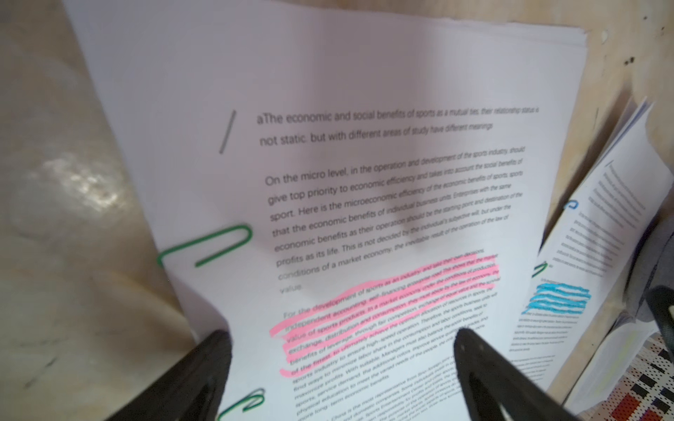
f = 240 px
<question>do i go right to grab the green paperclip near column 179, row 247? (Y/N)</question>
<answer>N</answer>
